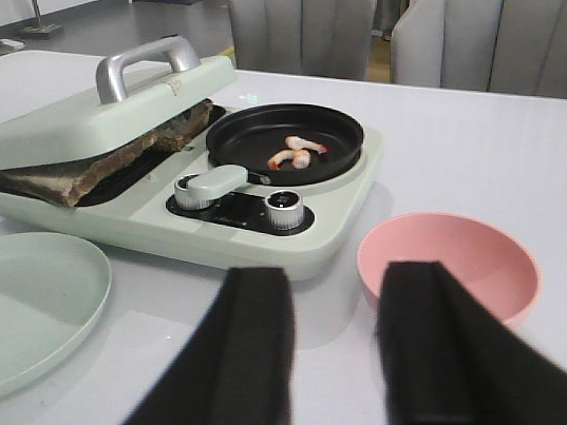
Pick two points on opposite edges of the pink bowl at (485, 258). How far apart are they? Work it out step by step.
True size ≈ 13.0 cm
Edge pixels: (358, 253), (538, 278)
Apparent size = √((538 - 358)² + (278 - 253)²) = 182 px
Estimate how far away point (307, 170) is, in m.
0.476
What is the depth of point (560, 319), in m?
0.417
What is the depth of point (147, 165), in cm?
51.7
